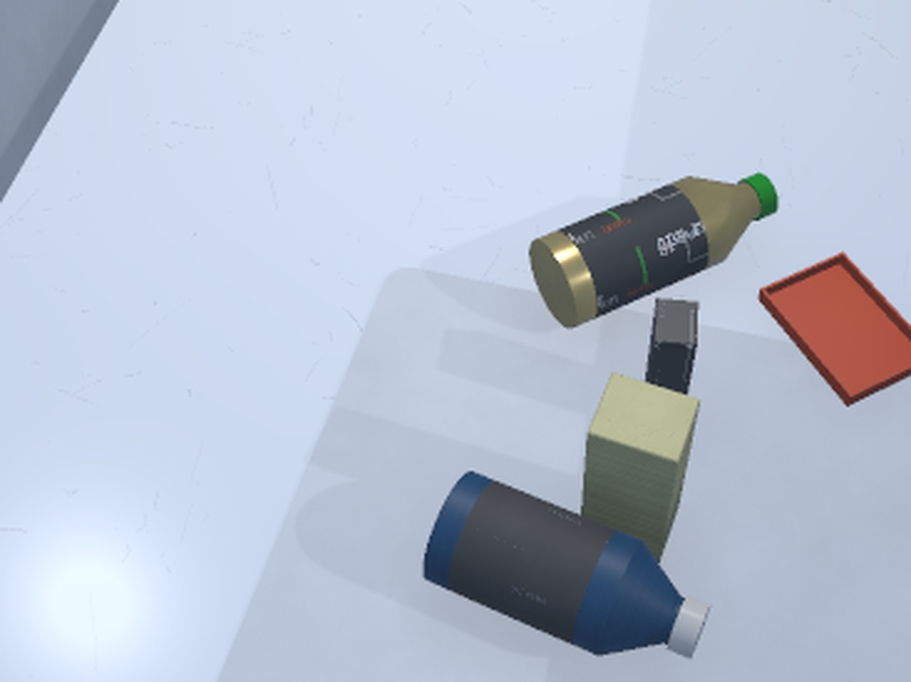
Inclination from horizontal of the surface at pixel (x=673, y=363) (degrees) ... 90
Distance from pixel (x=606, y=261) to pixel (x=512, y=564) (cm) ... 21.4
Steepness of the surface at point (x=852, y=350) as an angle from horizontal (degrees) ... 0
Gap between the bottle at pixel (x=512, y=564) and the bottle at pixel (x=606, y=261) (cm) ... 13.0
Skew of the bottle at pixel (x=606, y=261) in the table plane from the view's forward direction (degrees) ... 67
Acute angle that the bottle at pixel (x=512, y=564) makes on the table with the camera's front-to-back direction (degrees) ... 60
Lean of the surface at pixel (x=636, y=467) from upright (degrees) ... 0
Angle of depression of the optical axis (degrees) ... 54
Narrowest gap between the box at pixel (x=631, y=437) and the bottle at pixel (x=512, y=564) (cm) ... 0.5
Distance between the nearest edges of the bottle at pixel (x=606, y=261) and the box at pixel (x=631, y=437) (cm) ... 10.0
